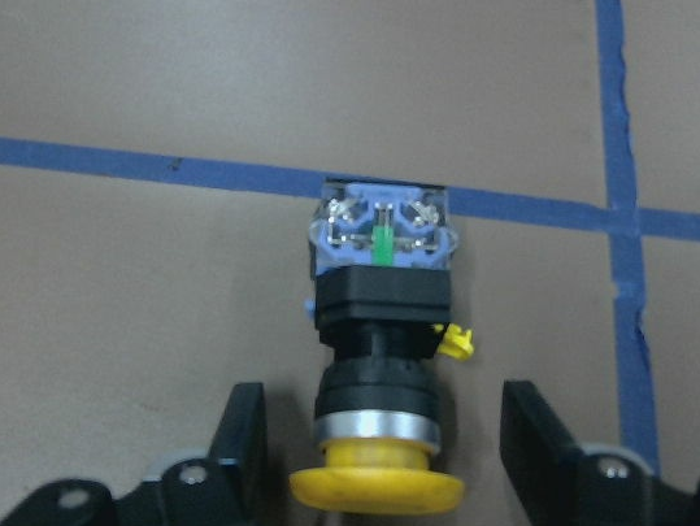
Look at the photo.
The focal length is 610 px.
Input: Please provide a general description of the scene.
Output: A push-button switch assembly with a yellow mushroom-shaped head, a silver ring and a black body lies on a brownish surface marked with strips of blue tape. Its far end is a clear and blue block with a green part in the middle. Two black gripper fingers are visible at the bottom of the image, one on each side of the yellow head.
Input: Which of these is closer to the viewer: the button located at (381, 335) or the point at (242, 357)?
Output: button located at (381, 335)
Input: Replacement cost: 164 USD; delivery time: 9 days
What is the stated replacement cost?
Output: 164 USD
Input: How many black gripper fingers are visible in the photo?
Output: Two black gripper fingers are visible.
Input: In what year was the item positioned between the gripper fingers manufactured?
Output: The photo cannot show that.
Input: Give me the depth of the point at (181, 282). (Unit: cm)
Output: 17.3
